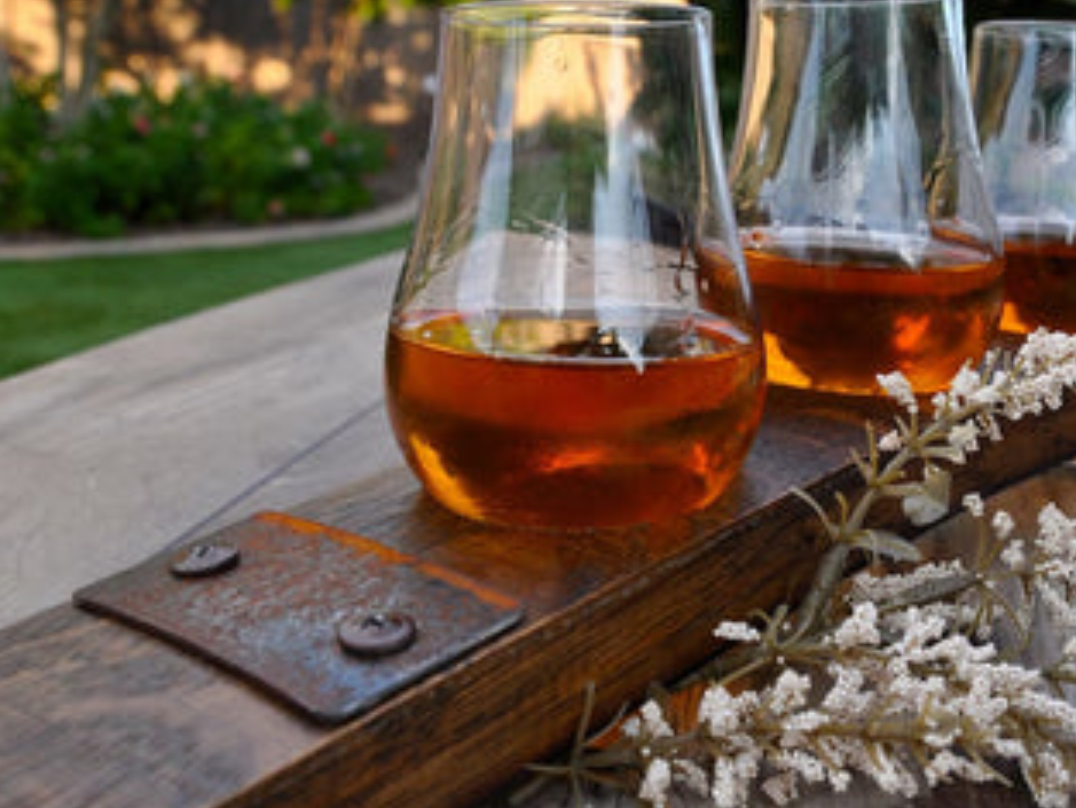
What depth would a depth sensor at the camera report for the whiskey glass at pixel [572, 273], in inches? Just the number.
13.5

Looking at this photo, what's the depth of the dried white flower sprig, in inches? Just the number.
12.5

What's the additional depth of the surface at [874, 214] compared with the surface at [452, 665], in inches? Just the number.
5.2

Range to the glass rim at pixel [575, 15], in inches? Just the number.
12.9

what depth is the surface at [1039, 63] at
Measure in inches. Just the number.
20.2

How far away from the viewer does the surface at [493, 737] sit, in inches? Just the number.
12.1

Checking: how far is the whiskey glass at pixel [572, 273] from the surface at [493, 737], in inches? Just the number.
3.9

